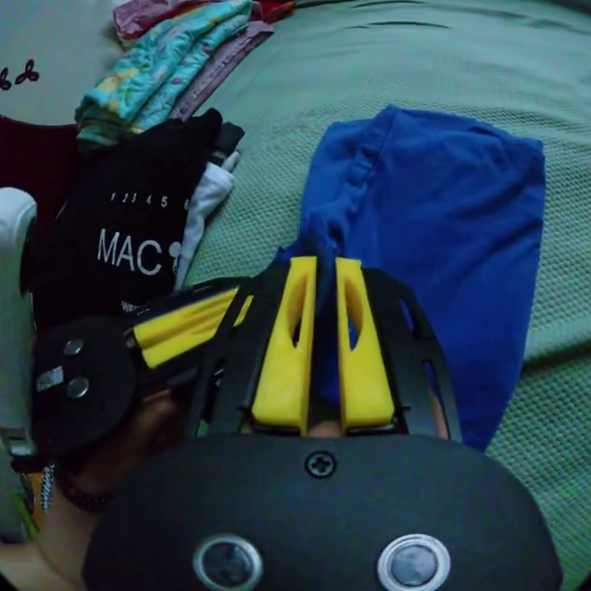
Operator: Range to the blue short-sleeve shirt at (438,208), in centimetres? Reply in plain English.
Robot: Somewhere near 22.0 cm.
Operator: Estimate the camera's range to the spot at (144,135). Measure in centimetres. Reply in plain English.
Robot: About 32.1 cm from the camera.
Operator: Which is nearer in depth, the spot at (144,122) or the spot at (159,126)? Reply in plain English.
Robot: The spot at (159,126) is the nearer one.
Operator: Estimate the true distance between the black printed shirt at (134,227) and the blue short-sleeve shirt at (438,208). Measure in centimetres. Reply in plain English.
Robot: I get 37.2 cm.
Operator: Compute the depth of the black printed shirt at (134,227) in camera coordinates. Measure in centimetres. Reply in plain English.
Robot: Looks like 30.6 cm.
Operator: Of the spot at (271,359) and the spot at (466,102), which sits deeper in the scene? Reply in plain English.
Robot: The spot at (466,102) is the farther one.
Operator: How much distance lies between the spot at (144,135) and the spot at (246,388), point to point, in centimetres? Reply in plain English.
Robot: I get 43.3 cm.
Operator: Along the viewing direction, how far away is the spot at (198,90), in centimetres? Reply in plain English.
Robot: Its depth is about 55.1 cm.
